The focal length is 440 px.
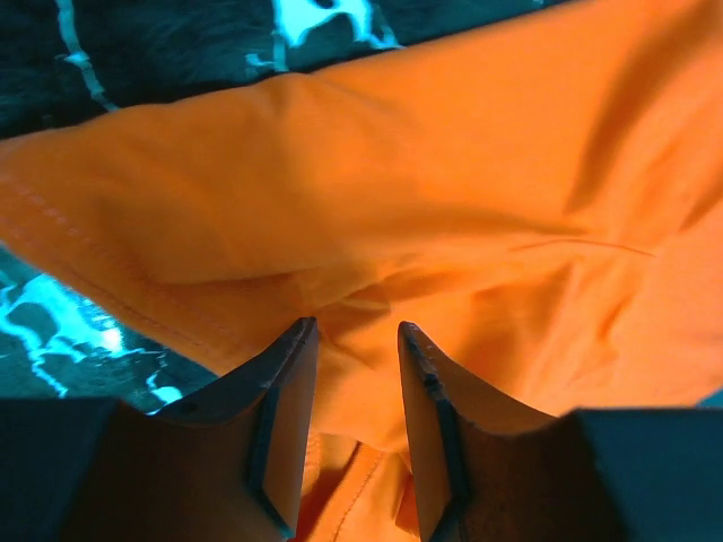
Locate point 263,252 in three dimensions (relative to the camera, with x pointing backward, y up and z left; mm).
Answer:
(-142, 7, 32)

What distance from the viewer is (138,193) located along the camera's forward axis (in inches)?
4.58

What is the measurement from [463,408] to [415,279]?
0.324 ft

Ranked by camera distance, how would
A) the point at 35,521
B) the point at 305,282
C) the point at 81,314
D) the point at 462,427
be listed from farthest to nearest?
the point at 305,282, the point at 81,314, the point at 462,427, the point at 35,521

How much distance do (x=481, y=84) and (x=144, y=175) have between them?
0.365 ft

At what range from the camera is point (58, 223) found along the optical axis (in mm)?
109

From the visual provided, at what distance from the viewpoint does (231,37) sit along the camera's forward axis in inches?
4.62

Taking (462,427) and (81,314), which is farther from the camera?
(81,314)

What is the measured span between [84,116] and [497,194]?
139mm

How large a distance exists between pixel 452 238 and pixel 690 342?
0.758ft

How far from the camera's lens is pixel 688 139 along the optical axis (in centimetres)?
19.8

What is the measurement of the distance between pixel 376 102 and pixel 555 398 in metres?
0.189

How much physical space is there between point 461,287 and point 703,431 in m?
0.150

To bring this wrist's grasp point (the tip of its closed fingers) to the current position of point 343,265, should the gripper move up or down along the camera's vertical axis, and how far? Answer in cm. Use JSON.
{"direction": "up", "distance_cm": 2.3}

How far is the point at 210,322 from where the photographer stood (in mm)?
139

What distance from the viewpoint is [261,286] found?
150mm

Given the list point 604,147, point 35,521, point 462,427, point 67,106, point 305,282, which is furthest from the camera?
point 604,147

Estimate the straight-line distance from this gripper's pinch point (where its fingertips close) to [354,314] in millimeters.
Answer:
17

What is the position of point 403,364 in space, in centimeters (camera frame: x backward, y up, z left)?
(-14.4, -2.9, -1.3)

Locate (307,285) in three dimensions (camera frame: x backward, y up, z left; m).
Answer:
(-0.156, -0.004, 0.020)

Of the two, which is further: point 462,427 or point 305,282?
point 305,282

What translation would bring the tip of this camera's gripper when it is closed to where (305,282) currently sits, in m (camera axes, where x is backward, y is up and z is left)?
(-0.006, 0.017, 0.018)

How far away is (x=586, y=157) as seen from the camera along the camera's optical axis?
0.597 feet

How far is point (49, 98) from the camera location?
10.7 centimetres

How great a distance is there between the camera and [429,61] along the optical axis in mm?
138

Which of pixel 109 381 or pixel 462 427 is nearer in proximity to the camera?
pixel 462 427

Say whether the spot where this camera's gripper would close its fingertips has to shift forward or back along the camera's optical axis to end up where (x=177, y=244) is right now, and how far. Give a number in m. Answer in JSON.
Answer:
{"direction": "back", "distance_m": 0.021}
